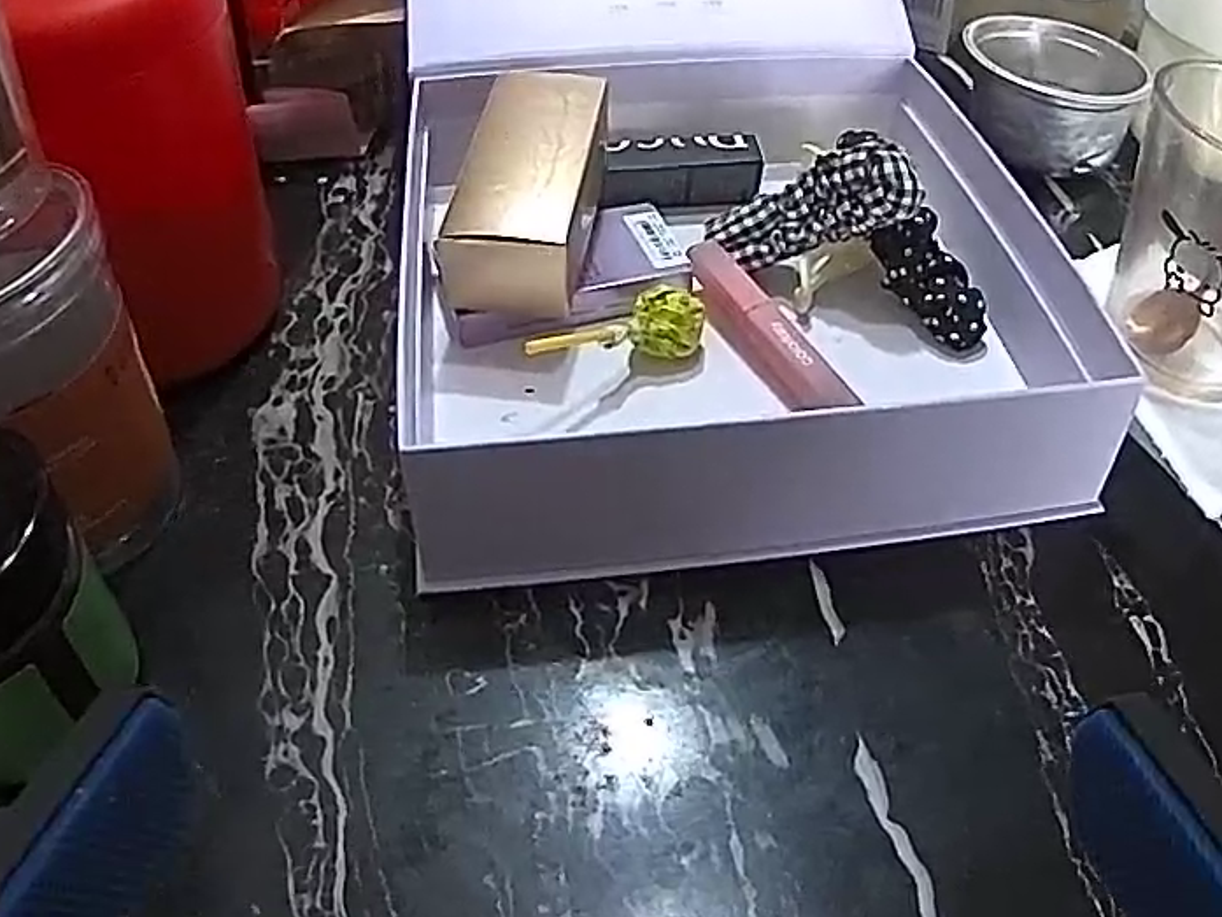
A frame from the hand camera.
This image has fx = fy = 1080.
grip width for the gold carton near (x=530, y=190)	0.050 metres.
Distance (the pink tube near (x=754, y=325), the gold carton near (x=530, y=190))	0.091 metres.
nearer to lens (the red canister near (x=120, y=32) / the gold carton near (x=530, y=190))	The red canister.
